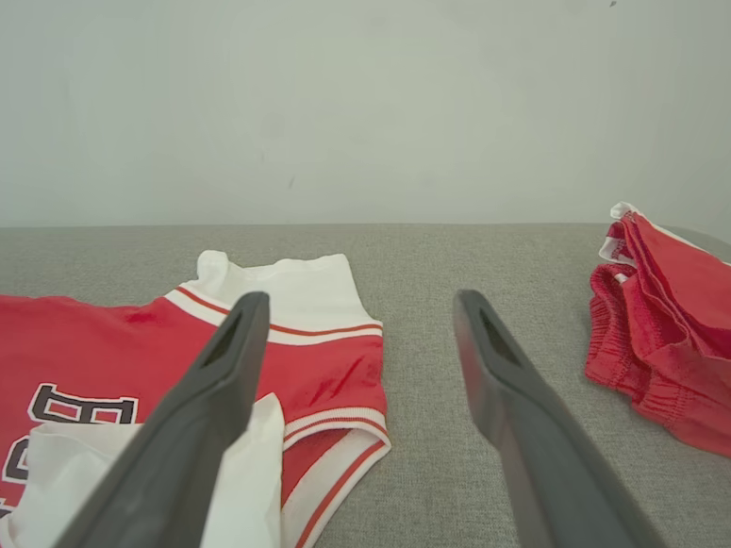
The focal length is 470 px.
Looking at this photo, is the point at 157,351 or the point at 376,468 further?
the point at 157,351

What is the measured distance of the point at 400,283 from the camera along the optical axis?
0.37 meters

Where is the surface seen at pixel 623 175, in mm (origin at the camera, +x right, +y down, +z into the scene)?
(332, -126, 581)

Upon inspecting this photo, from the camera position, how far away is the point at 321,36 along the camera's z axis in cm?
51.2

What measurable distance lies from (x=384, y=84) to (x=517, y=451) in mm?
526

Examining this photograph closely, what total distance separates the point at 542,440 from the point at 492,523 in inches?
6.59

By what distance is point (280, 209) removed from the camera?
62.6cm

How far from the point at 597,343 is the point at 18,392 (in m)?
0.34

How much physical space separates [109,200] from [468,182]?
18.87 inches

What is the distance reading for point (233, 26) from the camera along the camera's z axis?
50.9 cm

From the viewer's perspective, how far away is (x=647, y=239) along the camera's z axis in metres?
0.28

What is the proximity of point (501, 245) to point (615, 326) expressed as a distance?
17.0 cm

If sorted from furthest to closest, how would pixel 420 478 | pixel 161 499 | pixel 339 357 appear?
pixel 339 357, pixel 420 478, pixel 161 499

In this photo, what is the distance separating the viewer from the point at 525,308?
1.095 ft

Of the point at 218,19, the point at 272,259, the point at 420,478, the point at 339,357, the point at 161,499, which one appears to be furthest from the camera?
the point at 218,19

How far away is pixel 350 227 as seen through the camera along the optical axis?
1.541ft

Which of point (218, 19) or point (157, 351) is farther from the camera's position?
point (218, 19)

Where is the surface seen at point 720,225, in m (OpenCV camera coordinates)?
(0.483, -0.065, 0.610)

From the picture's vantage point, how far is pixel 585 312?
1.083 feet

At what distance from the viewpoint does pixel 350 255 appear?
1.350 feet

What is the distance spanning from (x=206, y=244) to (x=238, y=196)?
191 millimetres

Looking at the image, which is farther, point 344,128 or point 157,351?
point 344,128

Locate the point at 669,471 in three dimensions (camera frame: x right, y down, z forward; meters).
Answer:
(0.151, 0.098, 0.228)
